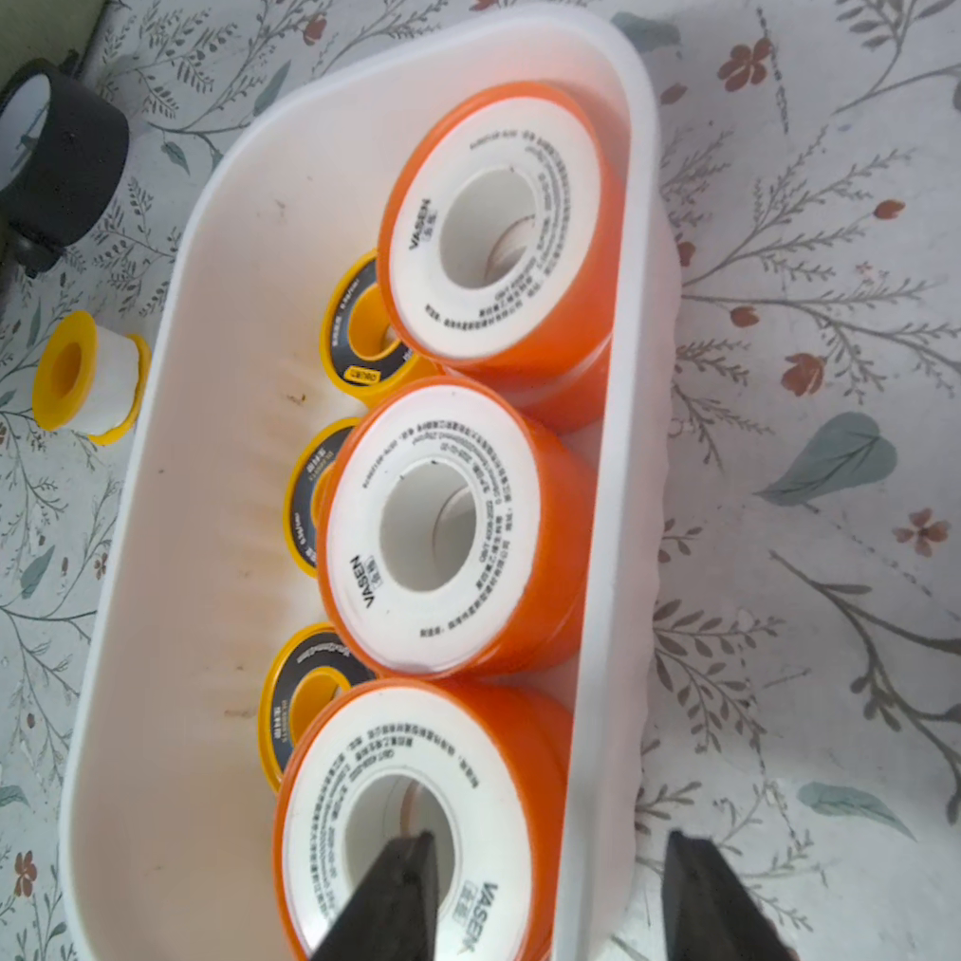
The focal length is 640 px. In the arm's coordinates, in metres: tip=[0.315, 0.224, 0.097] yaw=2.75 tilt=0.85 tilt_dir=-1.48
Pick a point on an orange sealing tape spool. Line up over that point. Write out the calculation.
Orange sealing tape spool: at (493, 482)
Where the gripper would land: (599, 853)
Offset right in the picture: about -0.032 m
Offset up in the picture: about 0.071 m
Picture right, in the arm's axes = (cos(yaw), sin(yaw)) = (cos(2.75), sin(2.75)) = (-0.924, 0.382)
Picture up, in the arm's axes = (-sin(yaw), cos(yaw)) = (-0.382, -0.924)
Move = offset right * picture right + offset up * picture up = -0.032 * (-0.924, 0.382) + 0.071 * (-0.382, -0.924) = (0.002, -0.078) m
Goal = tip + move = (0.315, 0.224) + (0.002, -0.078) = (0.317, 0.146) m
Length of the move = sqrt(0.002^2 + (-0.078)^2) = 0.078 m
Already lined up (within 0.02 m)? 0.078 >= 0.02, so no
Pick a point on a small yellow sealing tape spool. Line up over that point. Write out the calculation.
Small yellow sealing tape spool: at (367, 359)
Where the gripper would land: (599, 853)
Offset right in the picture: about -0.106 m
Offset up in the picture: about 0.134 m
Picture right, in the arm's axes = (cos(yaw), sin(yaw)) = (cos(2.75), sin(2.75)) = (-0.924, 0.382)
Picture up, in the arm's axes = (-sin(yaw), cos(yaw)) = (-0.382, -0.924)
Move = offset right * picture right + offset up * picture up = -0.106 * (-0.924, 0.382) + 0.134 * (-0.382, -0.924) = (0.047, -0.164) m
Goal = tip + move = (0.315, 0.224) + (0.047, -0.164) = (0.362, 0.060) m
Length of the move = sqrt(0.047^2 + (-0.164)^2) = 0.171 m
Already lined up (within 0.02 m)? 0.171 >= 0.02, so no
